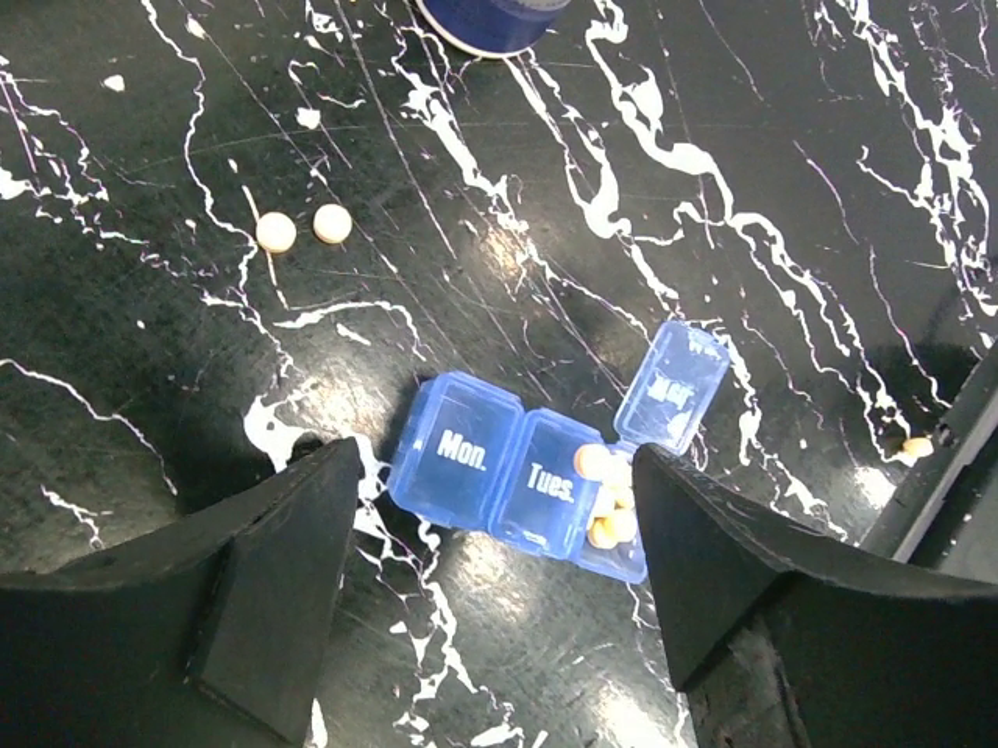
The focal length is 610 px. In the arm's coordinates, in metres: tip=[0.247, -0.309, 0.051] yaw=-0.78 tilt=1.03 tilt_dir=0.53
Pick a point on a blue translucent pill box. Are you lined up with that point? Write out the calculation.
Blue translucent pill box: pixel (479, 463)
Spot straight below the gripper: (469, 457)
Offset right in the picture ≈ 0.003 m
Offset up in the picture ≈ -0.001 m
Picture right, in the arm's axes = (cos(yaw), sin(yaw)) = (cos(-0.78), sin(-0.78)) = (0.711, -0.703)
Picture up, in the arm's axes = (-sin(yaw), cos(yaw)) = (0.703, 0.711)
Move = offset right * picture right + offset up * picture up = 0.003 * (0.711, -0.703) + (-0.001) * (0.703, 0.711) = (0.001, -0.003) m
Target = tip + move = (0.247, -0.309) + (0.001, -0.003) = (0.248, -0.312) m
Length of the move = sqrt(0.001^2 + (-0.003)^2) = 0.003 m
Lined up (within 0.02 m)? 0.003 < 0.02, so yes
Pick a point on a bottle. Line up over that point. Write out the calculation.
Bottle: pixel (479, 27)
Spot straight below the gripper: (469, 457)
Offset right in the picture ≈ 0.002 m
Offset up in the picture ≈ 0.129 m
Picture right, in the arm's axes = (cos(yaw), sin(yaw)) = (cos(-0.78), sin(-0.78)) = (0.711, -0.703)
Picture up, in the arm's axes = (-sin(yaw), cos(yaw)) = (0.703, 0.711)
Move = offset right * picture right + offset up * picture up = 0.002 * (0.711, -0.703) + 0.129 * (0.703, 0.711) = (0.092, 0.090) m
Target = tip + move = (0.247, -0.309) + (0.092, 0.090) = (0.339, -0.219) m
Length of the move = sqrt(0.092^2 + 0.090^2) = 0.129 m
Already lined up (within 0.02 m)? 0.129 >= 0.02, so no
